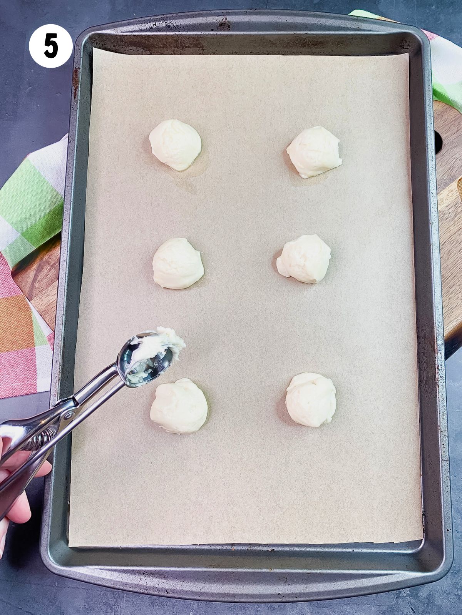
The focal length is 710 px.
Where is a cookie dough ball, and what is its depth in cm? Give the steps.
Location: (179, 407)
Opposite edges: (152, 403), (207, 411)
Apparent span = √((207 − 152)² + (411 − 403)²) = 56 px
Physical span ≈ 4.2 cm
Distance from the camera = focal length × physical span / apparent span = 710 × 4.2 / 56 = 53.2 cm
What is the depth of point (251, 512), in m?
0.54
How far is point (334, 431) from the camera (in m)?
0.55
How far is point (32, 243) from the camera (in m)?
0.61
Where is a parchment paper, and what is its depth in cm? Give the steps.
Location: (250, 304)
Opposite edges: (250, 57), (250, 541)
Apparent span = 541 − 57 = 484 px
Physical span ≈ 38.5 cm
Distance from the camera = focal length × physical span / apparent span = 710 × 38.5 / 484 = 56.5 cm
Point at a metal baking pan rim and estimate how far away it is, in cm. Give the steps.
Location: (424, 333)
Opposite edges: (243, 600), (265, 10)
Apparent span = √((265 − 243)² + (600 − 10)²) = 590 px
Physical span ≈ 44.4 cm
Distance from the camera = focal length × physical span / apparent span = 710 × 44.4 / 590 = 53.4 cm
